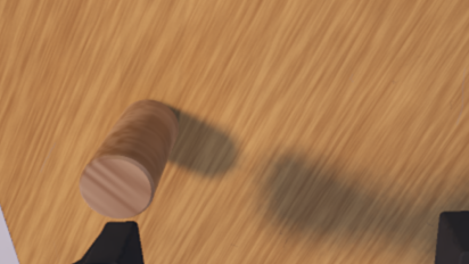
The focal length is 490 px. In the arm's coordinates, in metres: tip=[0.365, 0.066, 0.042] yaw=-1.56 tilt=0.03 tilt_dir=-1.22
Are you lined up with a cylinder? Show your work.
Cylinder: pixel (130, 161)
Spot straight below the gripper: (281, 124)
Error right in the picture ≈ -0.053 m
Error up in the picture ≈ 0.013 m, ignoring height (the point only appears below the landing spot because of the viewpoint)
Picture right, in the arm's axes = (cos(yaw), sin(yaw)) = (cos(-1.56), sin(-1.56)) = (0.011, -1.000)
Picture up, in the arm's axes = (-sin(yaw), cos(yaw)) = (1.000, 0.011)
Move = error right · picture right + error up · picture up = -0.053 · (0.011, -1.000) + 0.013 · (1.000, 0.011) = (0.012, 0.053) m
Goal = tip + move = (0.365, 0.066) + (0.012, 0.053) = (0.377, 0.119) m
Distance to move = √(0.012² + 0.053²) = 0.054 m
Lined up (within 0.02 m)? 0.054 ≥ 0.02, so no
